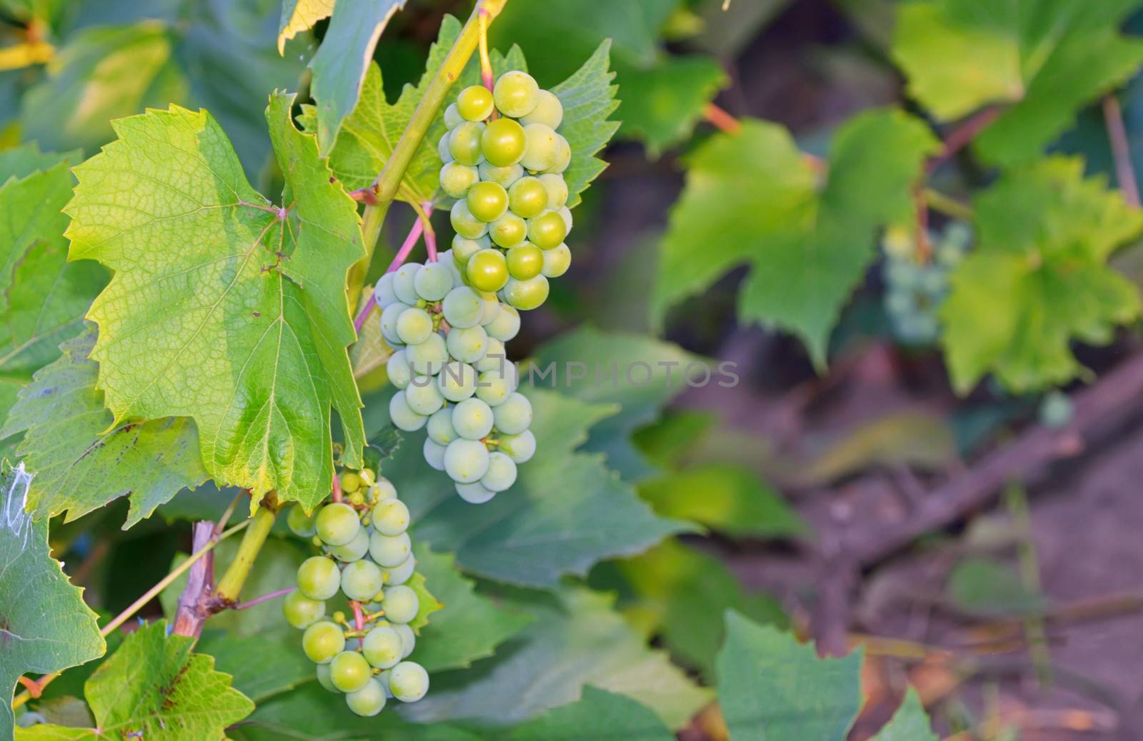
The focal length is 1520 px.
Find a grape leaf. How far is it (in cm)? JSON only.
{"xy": [224, 296], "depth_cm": 52.5}
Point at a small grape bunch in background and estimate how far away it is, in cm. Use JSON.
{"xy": [367, 592], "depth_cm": 53.8}
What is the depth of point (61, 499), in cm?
52.3
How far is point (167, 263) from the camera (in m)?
0.52
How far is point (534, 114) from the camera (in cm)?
50.3
